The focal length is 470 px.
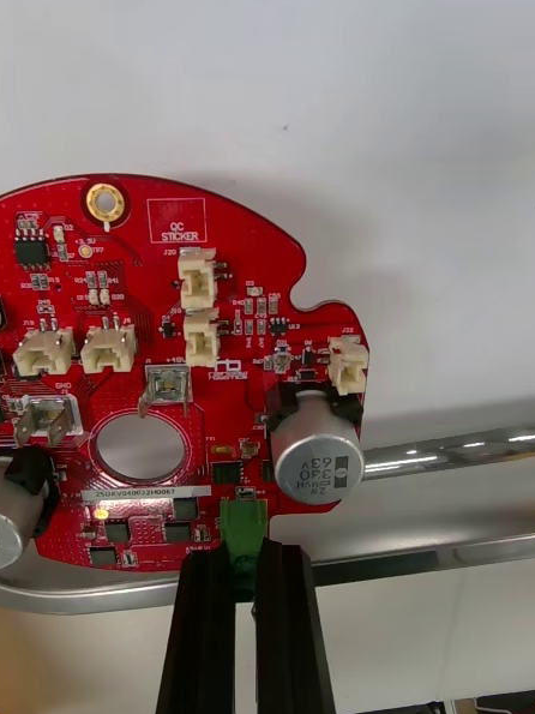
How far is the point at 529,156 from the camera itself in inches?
4.22

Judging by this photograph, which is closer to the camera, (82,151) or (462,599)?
(82,151)

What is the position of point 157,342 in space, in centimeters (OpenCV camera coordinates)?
(-2.2, -0.3, 9.5)

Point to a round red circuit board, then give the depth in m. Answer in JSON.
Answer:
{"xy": [155, 364], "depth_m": 0.097}

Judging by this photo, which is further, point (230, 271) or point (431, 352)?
point (431, 352)

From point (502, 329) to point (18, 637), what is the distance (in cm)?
21.1

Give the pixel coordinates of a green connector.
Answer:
(245, 528)

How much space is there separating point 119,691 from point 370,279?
21.9cm

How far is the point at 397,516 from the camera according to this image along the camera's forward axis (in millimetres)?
142

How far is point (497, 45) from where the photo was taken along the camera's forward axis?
0.095m

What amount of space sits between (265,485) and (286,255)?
5.6 cm

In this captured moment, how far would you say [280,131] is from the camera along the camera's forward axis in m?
0.099

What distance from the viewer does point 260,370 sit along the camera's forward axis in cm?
10.2

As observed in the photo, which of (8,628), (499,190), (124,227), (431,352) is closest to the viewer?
(124,227)

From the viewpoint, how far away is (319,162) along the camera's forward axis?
10.3 cm

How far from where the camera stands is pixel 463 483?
0.146m

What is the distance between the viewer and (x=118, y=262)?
0.087 m

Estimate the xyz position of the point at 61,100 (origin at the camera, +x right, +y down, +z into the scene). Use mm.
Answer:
(-41, -52, 91)

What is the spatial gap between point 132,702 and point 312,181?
0.803 ft
